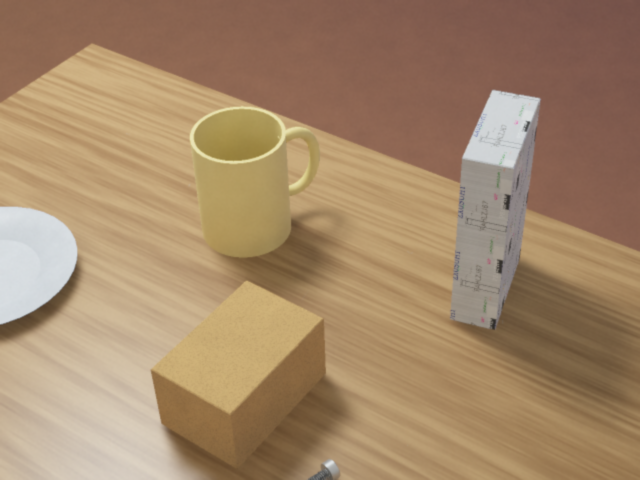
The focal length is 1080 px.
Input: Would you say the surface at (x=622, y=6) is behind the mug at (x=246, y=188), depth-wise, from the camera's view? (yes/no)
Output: Yes
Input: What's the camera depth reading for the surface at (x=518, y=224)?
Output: 88.6 centimetres
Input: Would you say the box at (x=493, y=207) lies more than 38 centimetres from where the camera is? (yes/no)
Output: Yes
